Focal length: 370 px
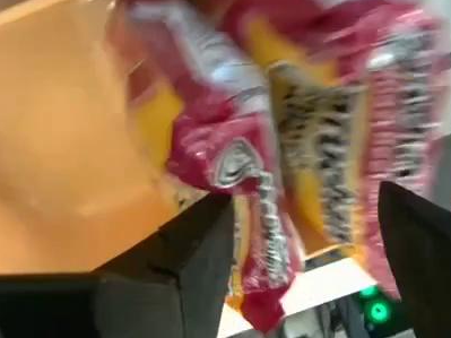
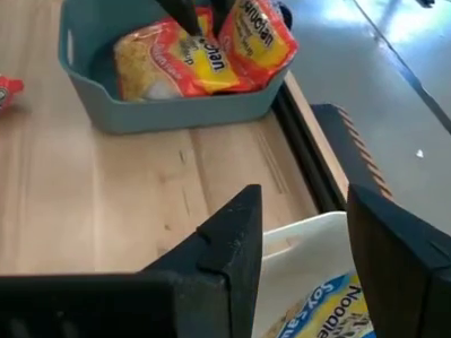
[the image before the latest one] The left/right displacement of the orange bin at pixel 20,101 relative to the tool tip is 13.0 centimetres left.
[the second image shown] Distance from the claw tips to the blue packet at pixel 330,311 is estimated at 13.0 centimetres.
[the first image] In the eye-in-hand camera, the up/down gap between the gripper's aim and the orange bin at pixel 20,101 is 1.1 centimetres up.
